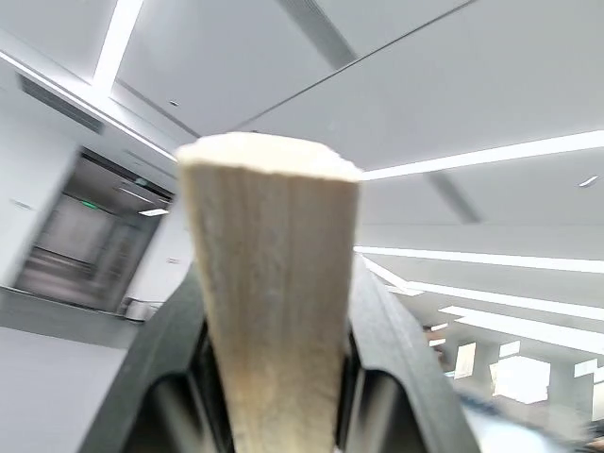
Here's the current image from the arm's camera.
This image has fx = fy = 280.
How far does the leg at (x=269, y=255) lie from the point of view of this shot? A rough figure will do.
54mm
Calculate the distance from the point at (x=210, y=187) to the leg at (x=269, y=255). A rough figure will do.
16mm
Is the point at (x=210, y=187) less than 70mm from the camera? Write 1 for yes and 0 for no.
1
